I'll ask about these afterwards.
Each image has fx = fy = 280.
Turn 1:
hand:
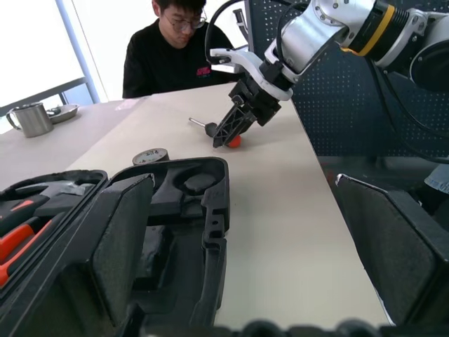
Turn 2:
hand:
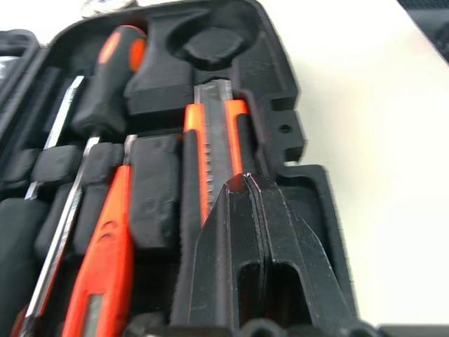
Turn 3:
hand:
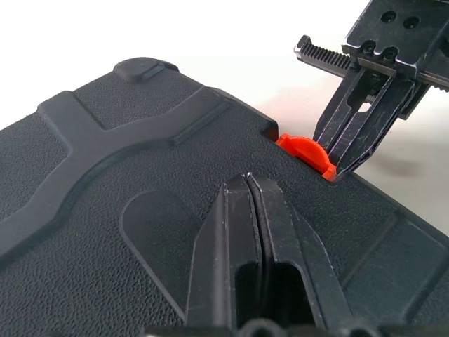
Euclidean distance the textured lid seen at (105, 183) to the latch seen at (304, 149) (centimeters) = 8.5
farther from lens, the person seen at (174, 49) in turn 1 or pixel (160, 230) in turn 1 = person seen at (174, 49) in turn 1
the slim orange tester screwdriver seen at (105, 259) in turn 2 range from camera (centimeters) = 9.5
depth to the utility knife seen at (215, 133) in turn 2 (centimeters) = 12.3
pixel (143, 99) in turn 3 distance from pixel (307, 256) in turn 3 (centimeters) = 11.7
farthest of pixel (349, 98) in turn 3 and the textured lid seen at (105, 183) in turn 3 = pixel (349, 98) in turn 3
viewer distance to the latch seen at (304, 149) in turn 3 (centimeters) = 12.2
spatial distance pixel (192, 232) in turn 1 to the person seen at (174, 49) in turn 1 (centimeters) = 86.4
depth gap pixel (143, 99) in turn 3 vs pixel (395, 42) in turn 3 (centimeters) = 2.8
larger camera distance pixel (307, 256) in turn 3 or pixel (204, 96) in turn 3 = pixel (204, 96) in turn 3
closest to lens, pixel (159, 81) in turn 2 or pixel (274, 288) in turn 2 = pixel (274, 288) in turn 2
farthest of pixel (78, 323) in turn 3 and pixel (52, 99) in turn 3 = pixel (52, 99) in turn 3
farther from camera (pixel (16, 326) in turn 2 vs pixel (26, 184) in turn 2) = pixel (26, 184) in turn 2
